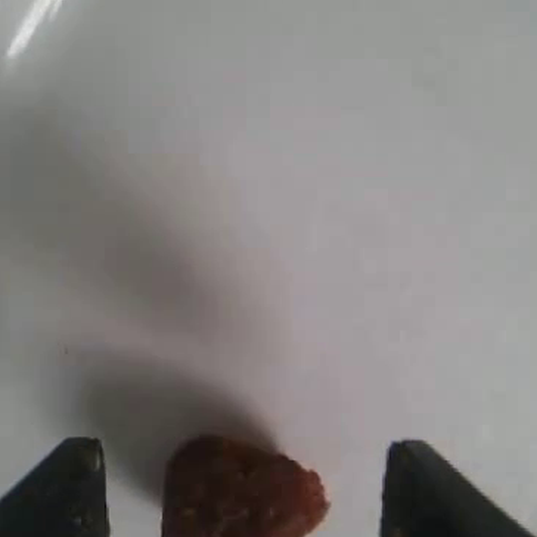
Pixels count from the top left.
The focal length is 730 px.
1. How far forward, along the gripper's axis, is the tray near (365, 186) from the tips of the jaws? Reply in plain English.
4 cm in the pointing direction.
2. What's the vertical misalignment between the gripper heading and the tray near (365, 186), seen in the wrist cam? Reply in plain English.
Estimate: 4 cm up.
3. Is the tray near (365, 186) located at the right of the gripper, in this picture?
Yes
